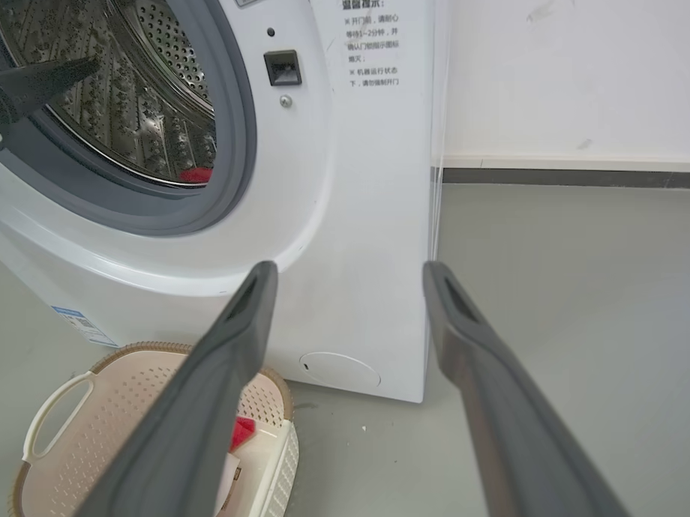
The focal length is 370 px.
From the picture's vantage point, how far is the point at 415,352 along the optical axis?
1.405ft

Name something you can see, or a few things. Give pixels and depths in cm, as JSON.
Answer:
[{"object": "white wall", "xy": [616, 68], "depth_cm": 66.6}]

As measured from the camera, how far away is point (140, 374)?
0.531 meters

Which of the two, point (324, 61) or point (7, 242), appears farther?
point (7, 242)

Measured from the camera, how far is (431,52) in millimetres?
201

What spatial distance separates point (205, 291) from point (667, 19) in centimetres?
86.8

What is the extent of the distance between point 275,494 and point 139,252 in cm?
31.6

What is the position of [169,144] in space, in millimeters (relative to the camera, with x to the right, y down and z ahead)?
(-318, -208, 656)

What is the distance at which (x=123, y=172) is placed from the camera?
469 millimetres

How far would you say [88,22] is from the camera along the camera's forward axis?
1.896 feet

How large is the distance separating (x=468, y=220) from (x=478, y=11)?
409 mm

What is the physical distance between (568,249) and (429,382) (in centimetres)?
40.5

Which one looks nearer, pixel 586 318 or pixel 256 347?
pixel 256 347

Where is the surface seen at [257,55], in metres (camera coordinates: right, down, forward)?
(-0.059, -0.137, 0.242)

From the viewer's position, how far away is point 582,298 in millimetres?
641

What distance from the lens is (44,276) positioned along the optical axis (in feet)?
1.681

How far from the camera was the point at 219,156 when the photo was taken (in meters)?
0.306

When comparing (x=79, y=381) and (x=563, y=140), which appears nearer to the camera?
(x=79, y=381)
